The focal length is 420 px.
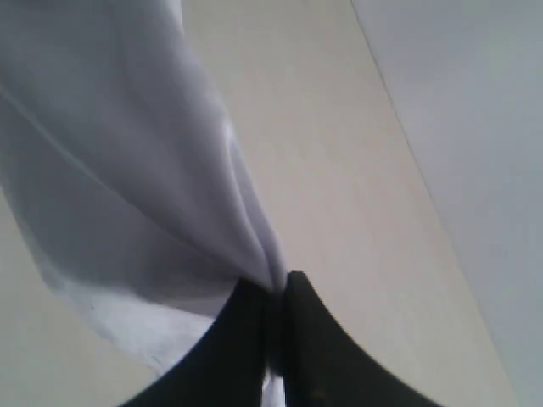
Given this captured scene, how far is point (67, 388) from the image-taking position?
370 mm

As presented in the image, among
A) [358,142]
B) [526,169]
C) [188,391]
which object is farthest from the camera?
[358,142]

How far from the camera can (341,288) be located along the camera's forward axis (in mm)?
546

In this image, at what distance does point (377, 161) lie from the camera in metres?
0.634

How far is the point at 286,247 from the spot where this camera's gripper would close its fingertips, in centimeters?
39.7

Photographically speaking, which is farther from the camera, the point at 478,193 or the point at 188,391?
the point at 478,193

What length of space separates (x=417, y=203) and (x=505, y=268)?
0.148 m

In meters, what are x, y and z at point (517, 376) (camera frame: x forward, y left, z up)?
(0.644, -0.377, -0.288)

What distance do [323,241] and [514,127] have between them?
0.273 metres

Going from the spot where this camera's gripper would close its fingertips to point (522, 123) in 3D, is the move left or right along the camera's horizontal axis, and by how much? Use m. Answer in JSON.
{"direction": "right", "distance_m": 0.302}

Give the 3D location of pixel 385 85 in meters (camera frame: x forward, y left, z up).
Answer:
(0.662, -0.182, 0.162)

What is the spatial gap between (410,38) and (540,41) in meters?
0.176

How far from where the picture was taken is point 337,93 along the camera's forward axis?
62.2 centimetres

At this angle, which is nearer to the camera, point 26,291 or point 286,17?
point 26,291

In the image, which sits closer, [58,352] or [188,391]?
[188,391]

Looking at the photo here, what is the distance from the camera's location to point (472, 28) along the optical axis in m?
0.520

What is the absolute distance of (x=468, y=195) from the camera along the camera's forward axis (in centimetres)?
60.7

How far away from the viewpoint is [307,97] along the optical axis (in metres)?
0.590

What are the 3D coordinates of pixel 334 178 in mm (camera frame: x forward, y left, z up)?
(583, -90, 13)

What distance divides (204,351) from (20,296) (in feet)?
1.186

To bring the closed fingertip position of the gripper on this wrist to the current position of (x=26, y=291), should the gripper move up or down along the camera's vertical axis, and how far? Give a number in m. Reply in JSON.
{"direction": "down", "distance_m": 0.057}

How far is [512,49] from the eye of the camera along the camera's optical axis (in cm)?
49.0

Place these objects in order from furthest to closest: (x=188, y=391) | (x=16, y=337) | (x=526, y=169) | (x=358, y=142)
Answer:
(x=358, y=142)
(x=526, y=169)
(x=16, y=337)
(x=188, y=391)

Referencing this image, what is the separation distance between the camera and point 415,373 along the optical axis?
573mm

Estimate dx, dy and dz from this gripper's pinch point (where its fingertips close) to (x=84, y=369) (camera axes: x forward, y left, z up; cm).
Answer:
(25.9, 16.8, -13.0)

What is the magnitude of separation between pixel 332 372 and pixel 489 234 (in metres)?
0.612

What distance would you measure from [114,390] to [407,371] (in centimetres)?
37.9
